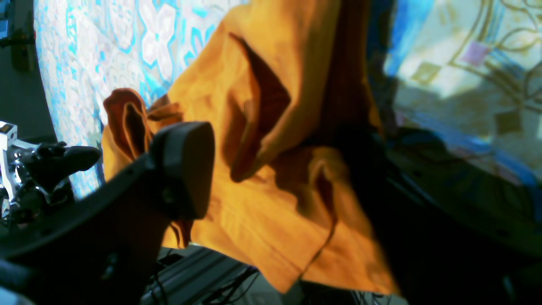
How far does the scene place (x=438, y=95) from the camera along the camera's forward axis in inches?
3.78

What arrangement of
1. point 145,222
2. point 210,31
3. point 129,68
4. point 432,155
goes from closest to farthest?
point 145,222 < point 432,155 < point 210,31 < point 129,68

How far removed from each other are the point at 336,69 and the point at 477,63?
0.176 ft

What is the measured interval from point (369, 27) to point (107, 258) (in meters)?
0.133

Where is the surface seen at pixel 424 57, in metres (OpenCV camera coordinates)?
(0.065, -0.040, 0.097)

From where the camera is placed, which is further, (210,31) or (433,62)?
(210,31)

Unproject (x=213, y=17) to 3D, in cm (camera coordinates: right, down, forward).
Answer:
(-4.4, -10.5, 17.8)

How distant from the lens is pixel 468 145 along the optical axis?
0.305 ft

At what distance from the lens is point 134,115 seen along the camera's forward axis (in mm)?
206

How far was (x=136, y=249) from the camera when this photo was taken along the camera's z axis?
6.9 centimetres

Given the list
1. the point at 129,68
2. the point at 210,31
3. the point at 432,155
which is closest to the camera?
the point at 432,155

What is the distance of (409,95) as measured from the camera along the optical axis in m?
0.103

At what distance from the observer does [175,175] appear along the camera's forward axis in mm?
75

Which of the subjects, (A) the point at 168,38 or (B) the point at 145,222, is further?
(A) the point at 168,38

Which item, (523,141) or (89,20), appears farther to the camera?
(89,20)

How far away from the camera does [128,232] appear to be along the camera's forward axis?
0.066m

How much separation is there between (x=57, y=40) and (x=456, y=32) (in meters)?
0.732

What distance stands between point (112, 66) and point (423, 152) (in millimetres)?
389

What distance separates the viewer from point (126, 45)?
28.6 cm

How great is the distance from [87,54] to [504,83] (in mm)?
524

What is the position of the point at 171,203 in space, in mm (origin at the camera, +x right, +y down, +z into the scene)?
(-35, 17, 81)

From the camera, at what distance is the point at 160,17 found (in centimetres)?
22.4
